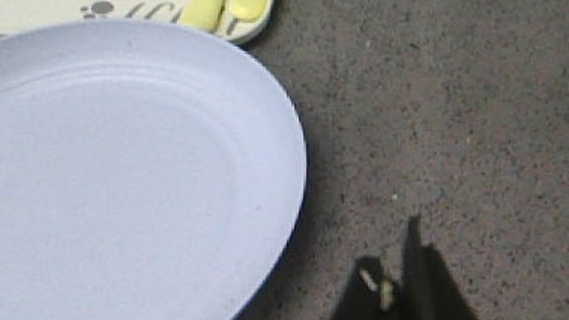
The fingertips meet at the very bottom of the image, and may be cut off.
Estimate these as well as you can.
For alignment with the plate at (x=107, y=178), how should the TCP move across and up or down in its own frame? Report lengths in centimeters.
left by 14.4, then down by 9.3

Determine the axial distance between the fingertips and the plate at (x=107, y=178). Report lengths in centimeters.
23.9

